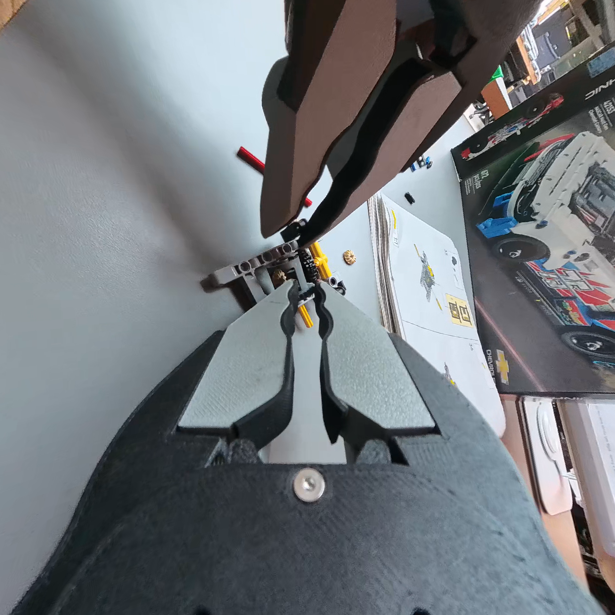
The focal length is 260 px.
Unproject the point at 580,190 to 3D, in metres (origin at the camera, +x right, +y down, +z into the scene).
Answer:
(0.353, -0.152, 0.334)

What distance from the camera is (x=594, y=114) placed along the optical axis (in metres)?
0.347

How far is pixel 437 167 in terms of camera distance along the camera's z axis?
424mm

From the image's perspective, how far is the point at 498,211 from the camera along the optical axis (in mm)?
408

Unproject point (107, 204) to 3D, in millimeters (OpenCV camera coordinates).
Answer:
(-94, -48, 121)

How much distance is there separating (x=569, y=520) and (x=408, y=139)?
24.95 inches

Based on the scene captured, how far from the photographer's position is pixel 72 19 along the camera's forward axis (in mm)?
131

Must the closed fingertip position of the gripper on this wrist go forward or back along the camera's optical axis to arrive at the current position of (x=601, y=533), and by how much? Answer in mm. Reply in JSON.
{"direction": "forward", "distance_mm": 140}

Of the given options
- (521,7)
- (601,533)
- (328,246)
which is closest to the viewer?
(521,7)

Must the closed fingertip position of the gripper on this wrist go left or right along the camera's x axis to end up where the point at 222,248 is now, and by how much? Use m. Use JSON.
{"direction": "left", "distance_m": 0.050}

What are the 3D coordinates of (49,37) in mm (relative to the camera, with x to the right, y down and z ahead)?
(-122, -128, 122)

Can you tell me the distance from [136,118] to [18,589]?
0.199 meters

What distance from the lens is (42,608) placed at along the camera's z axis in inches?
1.53

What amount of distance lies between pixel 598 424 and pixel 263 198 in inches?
18.48

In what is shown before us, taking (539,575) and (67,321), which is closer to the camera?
(539,575)

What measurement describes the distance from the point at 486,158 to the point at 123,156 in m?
0.546

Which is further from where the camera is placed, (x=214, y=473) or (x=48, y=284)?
(x=48, y=284)

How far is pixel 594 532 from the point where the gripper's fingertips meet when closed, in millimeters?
457

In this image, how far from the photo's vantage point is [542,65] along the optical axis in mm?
2845

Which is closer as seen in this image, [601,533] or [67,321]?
[67,321]

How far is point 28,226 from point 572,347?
17.83 inches

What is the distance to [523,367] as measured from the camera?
313 mm

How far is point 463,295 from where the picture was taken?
36.0 centimetres

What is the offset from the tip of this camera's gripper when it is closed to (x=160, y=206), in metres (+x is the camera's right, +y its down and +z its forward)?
(-0.077, -0.039, -0.017)

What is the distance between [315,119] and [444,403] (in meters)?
0.105

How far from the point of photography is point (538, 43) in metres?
2.807

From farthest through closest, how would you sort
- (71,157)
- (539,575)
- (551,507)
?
1. (551,507)
2. (71,157)
3. (539,575)
